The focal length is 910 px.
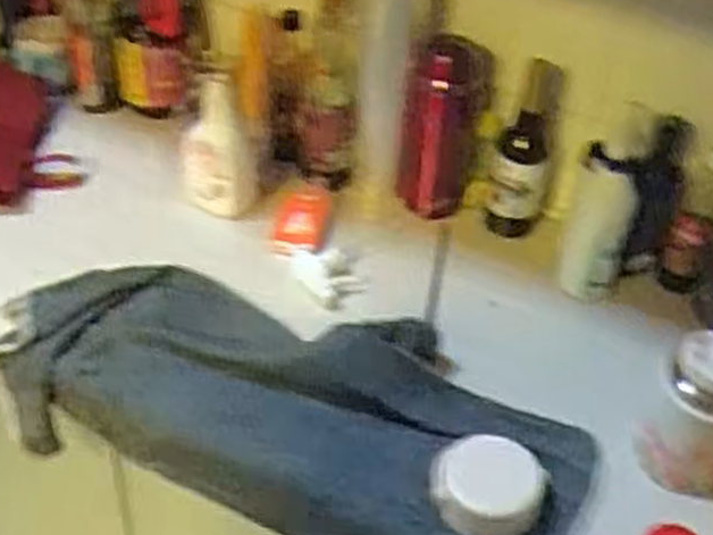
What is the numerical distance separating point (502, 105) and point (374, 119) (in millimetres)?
190

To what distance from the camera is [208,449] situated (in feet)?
2.895

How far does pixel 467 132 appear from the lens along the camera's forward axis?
1.163m

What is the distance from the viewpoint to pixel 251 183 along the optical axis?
1.095 m

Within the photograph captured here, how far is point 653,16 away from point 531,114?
0.178 meters

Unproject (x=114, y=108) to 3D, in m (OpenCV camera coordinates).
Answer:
(-0.327, -0.215, 1.248)

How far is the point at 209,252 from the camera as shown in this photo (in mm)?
1139

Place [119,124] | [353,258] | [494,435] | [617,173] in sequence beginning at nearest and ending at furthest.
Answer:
1. [494,435]
2. [617,173]
3. [353,258]
4. [119,124]

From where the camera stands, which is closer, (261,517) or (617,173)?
(261,517)

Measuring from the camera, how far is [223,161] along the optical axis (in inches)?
43.44

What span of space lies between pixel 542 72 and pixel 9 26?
76.0 centimetres

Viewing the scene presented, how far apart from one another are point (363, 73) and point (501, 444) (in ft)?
1.681

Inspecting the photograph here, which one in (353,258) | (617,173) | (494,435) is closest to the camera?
(494,435)

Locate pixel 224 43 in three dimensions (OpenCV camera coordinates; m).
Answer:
(-0.179, -0.303, 1.240)

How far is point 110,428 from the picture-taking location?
0.926 meters

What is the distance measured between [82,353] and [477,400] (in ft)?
1.311

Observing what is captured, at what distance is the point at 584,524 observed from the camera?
2.768ft

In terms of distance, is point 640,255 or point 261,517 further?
point 640,255

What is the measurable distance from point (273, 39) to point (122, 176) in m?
0.276

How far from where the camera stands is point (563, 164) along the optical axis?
1095 mm

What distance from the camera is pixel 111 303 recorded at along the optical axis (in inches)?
38.00

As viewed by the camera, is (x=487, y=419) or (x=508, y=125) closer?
(x=487, y=419)

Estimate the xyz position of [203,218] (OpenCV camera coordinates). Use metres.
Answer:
(-0.189, -0.061, 1.142)
